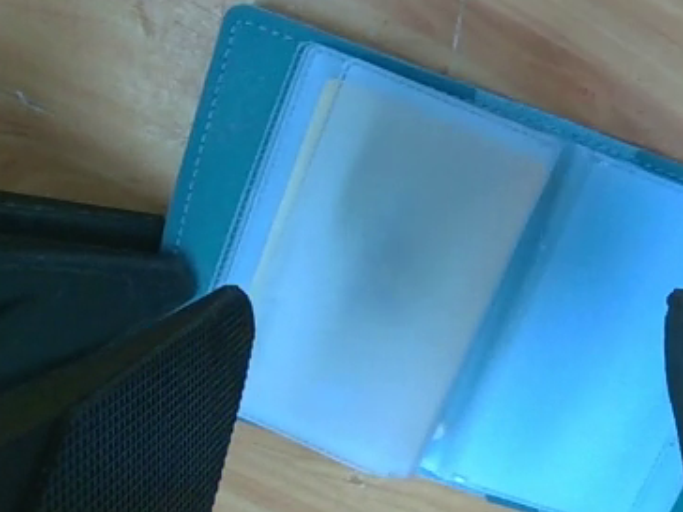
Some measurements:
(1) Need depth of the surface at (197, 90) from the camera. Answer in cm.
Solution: 19.9 cm.
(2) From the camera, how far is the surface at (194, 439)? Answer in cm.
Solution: 12.8 cm.
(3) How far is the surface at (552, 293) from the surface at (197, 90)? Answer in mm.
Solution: 99 mm.
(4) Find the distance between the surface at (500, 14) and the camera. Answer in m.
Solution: 0.183 m.
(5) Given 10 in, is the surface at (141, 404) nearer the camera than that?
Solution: Yes.
